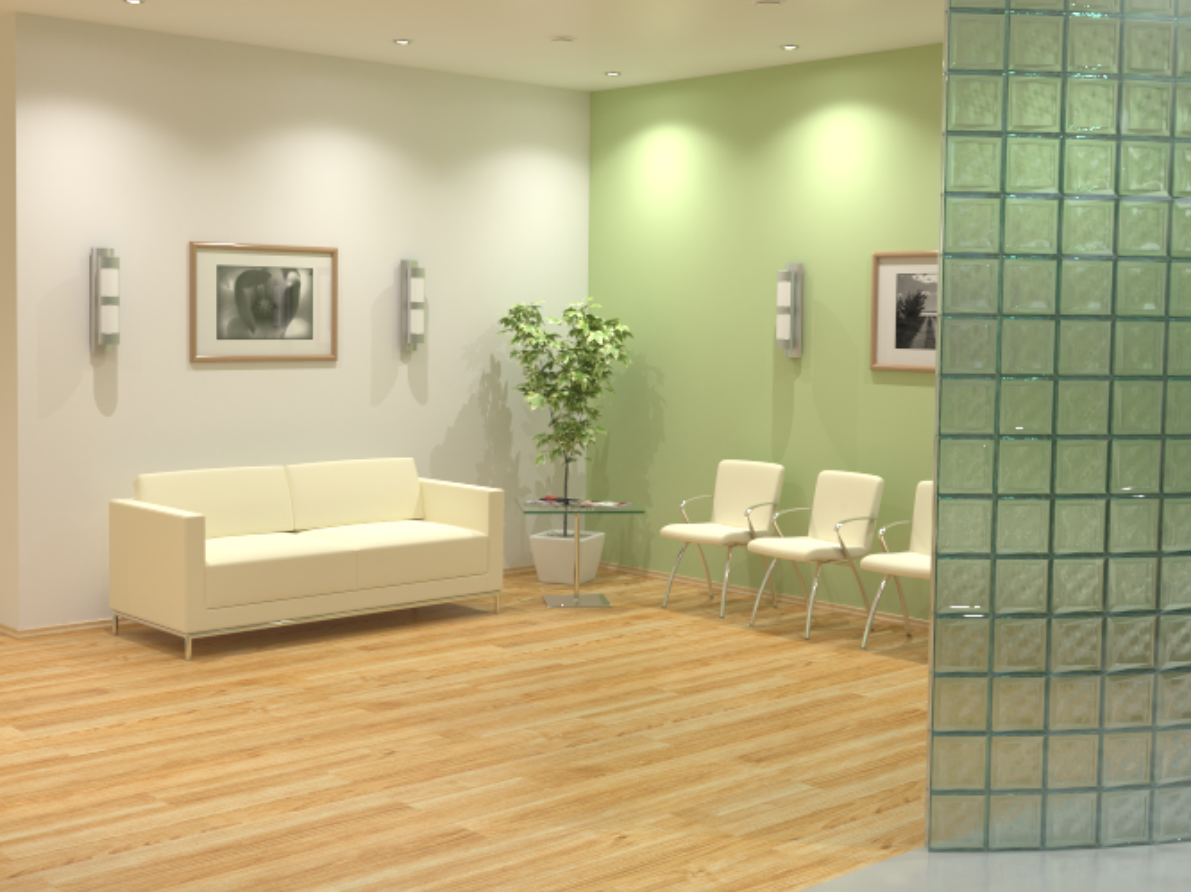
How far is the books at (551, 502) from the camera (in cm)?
983.8
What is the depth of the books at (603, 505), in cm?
976.7
